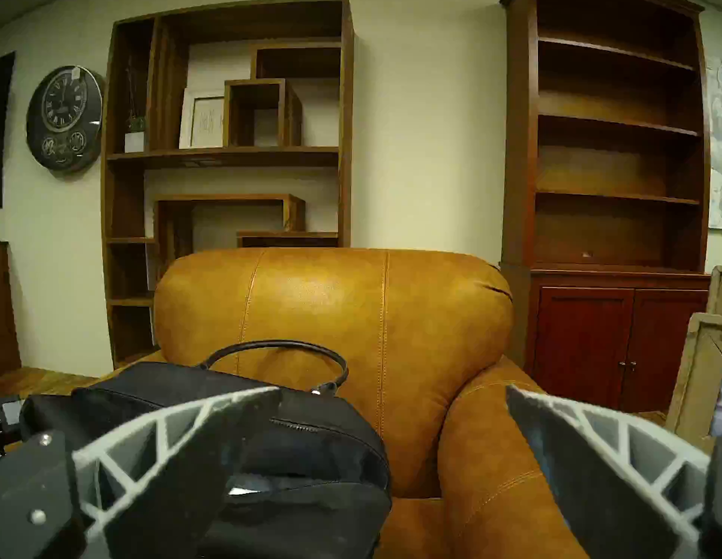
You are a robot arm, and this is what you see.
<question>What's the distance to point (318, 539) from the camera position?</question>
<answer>From the look of it, point (318, 539) is 0.25 m from the camera.</answer>
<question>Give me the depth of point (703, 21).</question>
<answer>From the look of it, point (703, 21) is 1.53 m from the camera.</answer>
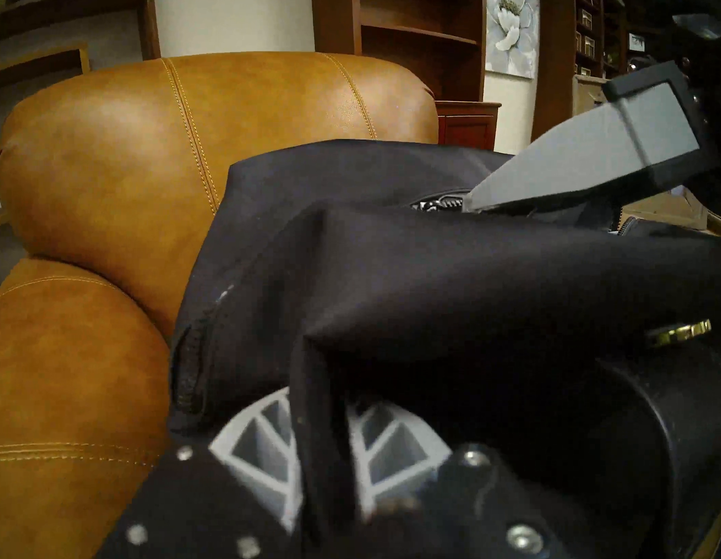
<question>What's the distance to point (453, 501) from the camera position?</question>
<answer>From the look of it, point (453, 501) is 0.06 m from the camera.</answer>
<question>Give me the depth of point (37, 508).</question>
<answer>From the look of it, point (37, 508) is 0.12 m from the camera.</answer>
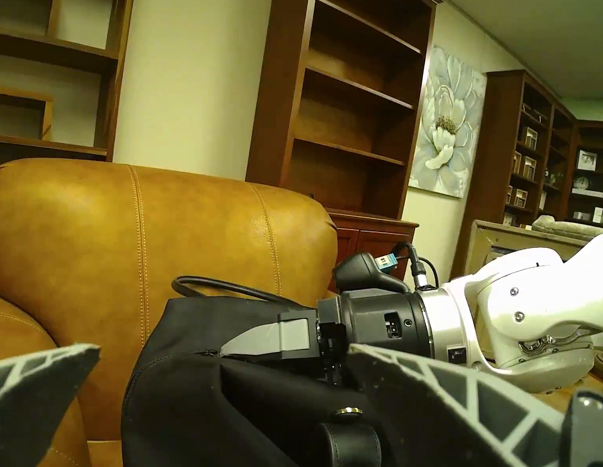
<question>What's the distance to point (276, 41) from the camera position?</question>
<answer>From the look of it, point (276, 41) is 1.85 m from the camera.</answer>
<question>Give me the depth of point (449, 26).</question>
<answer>From the look of it, point (449, 26) is 2.87 m from the camera.</answer>
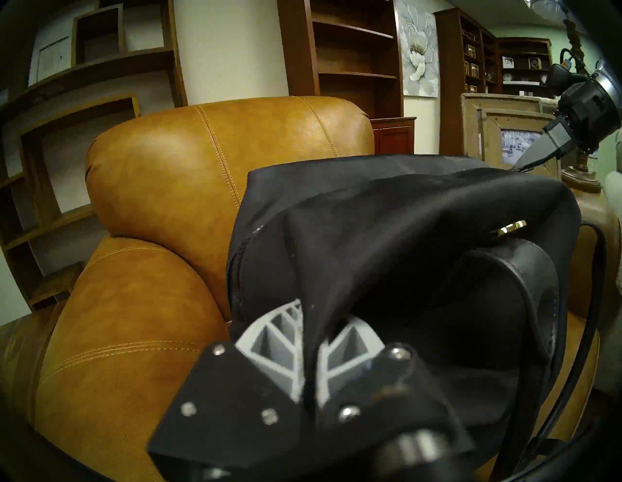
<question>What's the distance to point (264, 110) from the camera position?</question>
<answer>From the look of it, point (264, 110) is 0.57 m from the camera.</answer>
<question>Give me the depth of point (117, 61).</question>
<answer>From the look of it, point (117, 61) is 0.83 m from the camera.</answer>
